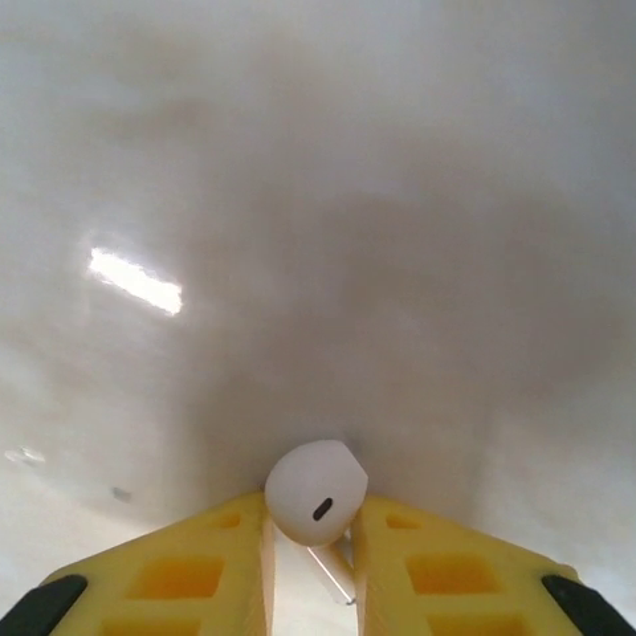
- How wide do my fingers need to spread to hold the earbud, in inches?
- 0.7 inches
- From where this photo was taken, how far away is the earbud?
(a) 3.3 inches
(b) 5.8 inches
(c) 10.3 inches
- a
